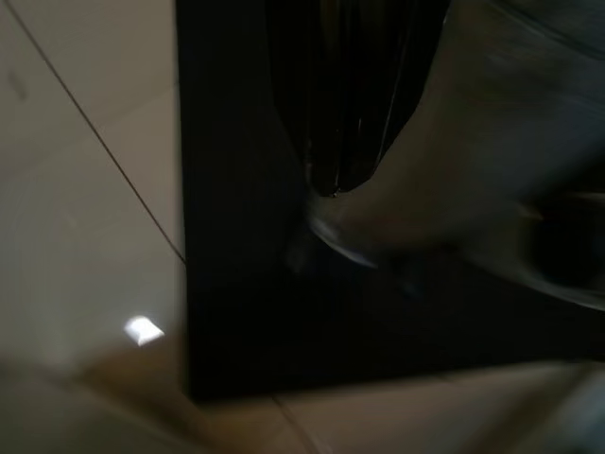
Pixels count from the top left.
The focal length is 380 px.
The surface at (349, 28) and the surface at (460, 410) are eight hundred twenty-two millimetres apart.
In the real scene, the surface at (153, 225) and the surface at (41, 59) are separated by three hundred fifty-two millimetres, point to point.
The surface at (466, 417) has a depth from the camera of seven hundred twenty-eight millimetres.
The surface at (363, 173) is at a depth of eighty-nine millimetres.
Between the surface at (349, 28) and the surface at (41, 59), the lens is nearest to the surface at (349, 28).
